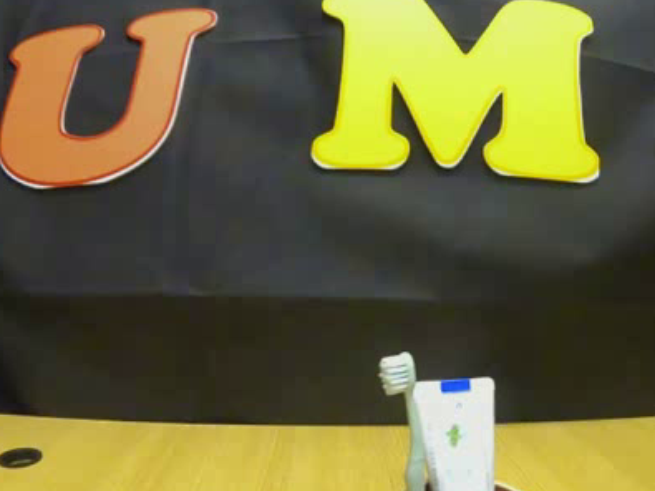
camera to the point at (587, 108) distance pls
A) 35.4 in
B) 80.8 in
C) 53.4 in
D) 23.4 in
D
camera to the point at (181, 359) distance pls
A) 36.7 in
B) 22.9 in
B
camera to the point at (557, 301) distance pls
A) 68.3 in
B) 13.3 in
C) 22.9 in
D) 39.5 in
C
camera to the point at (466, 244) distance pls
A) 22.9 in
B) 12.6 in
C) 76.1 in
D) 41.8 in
A
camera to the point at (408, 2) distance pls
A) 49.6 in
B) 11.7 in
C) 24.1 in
C
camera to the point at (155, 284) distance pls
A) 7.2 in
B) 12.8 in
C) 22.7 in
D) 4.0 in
C
